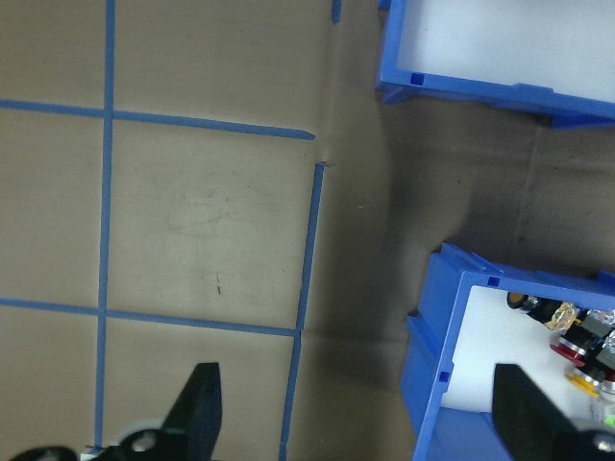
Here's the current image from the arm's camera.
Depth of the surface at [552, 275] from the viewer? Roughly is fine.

Somewhere near 51 cm.

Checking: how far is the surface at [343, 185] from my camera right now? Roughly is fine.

The surface at [343, 185] sits about 51 cm away.

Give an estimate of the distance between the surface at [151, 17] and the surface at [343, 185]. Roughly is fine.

roughly 27 cm

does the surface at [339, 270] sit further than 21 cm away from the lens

yep

